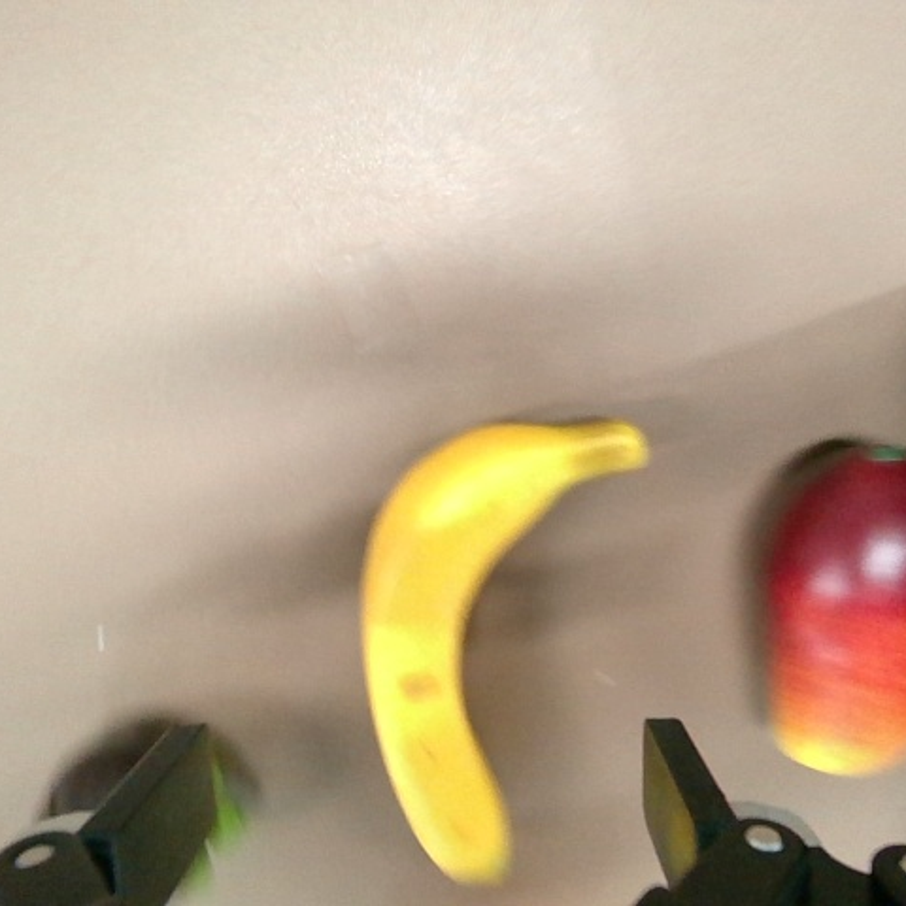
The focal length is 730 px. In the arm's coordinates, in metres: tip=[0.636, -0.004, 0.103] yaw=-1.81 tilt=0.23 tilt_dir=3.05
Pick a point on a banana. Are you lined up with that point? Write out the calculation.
Banana: at (436, 644)
Going straight down, the gripper lands at: (436, 584)
Gap right in the image ≈ -0.001 m
Gap up in the image ≈ -0.023 m
Image right, in the arm's axes = (cos(yaw), sin(yaw)) = (cos(-1.81), sin(-1.81)) = (-0.237, -0.972)
Image up, in the arm's axes = (-sin(yaw), cos(yaw)) = (0.972, -0.237)
Move = gap right × image right + gap up × image up = -0.001 × (-0.237, -0.972) + (-0.023) × (0.972, -0.237) = (-0.022, 0.006) m
New position = tip + move = (0.636, -0.004) + (-0.022, 0.006) = (0.614, 0.002) m
Length of the move = √((-0.022)² + 0.006²) = 0.023 m
Lined up (within 0.02 m)? 0.023 ≥ 0.02, so no
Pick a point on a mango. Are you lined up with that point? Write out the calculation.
Mango: at (869, 608)
Going straight down, the gripper lands at: (436, 584)
Gap right in the image ≈ 0.133 m
Gap up in the image ≈ -0.006 m
Image right, in the arm's axes = (cos(yaw), sin(yaw)) = (cos(-1.81), sin(-1.81)) = (-0.237, -0.972)
Image up, in the arm's axes = (-sin(yaw), cos(yaw)) = (0.972, -0.237)
Move = gap right × image right + gap up × image up = 0.133 × (-0.237, -0.972) + (-0.006) × (0.972, -0.237) = (-0.037, -0.128) m
New position = tip + move = (0.636, -0.004) + (-0.037, -0.128) = (0.599, -0.132) m
Length of the move = √((-0.037)² + (-0.128)²) = 0.133 m
Lined up (within 0.02 m)? 0.133 ≥ 0.02, so no
